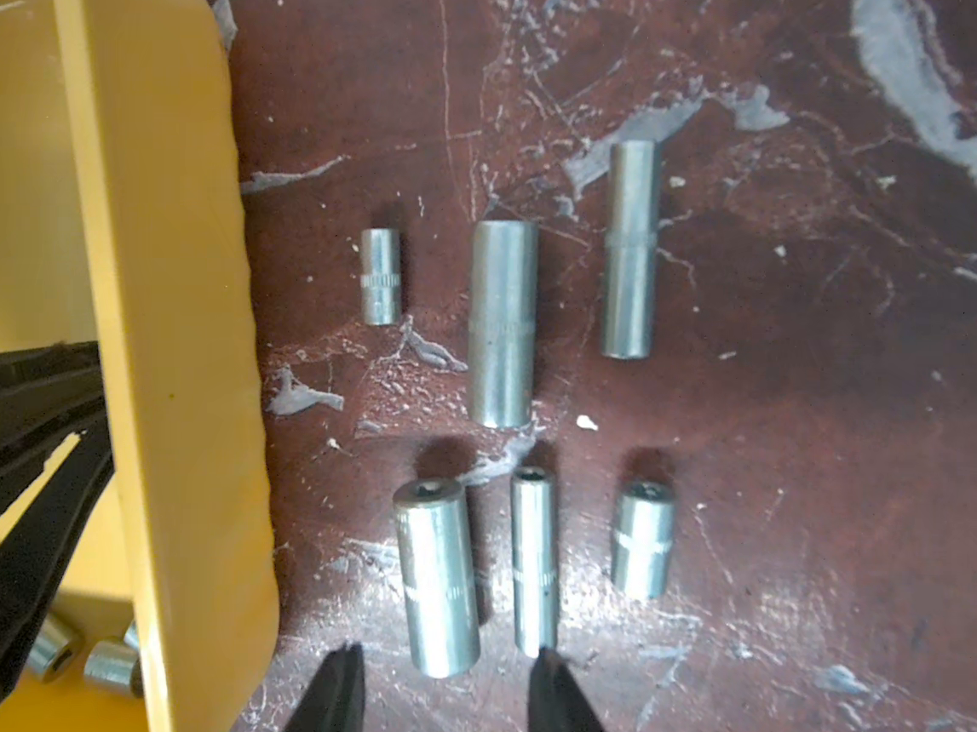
Distance of the silver socket at (432, 514) from the gripper fingertips?
Options: 6 centimetres | 2 centimetres | 3 centimetres
Answer:
6 centimetres
Distance of the short socket at (381, 244) from the gripper fingertips?
Options: 10 centimetres | 14 centimetres
Answer:
10 centimetres
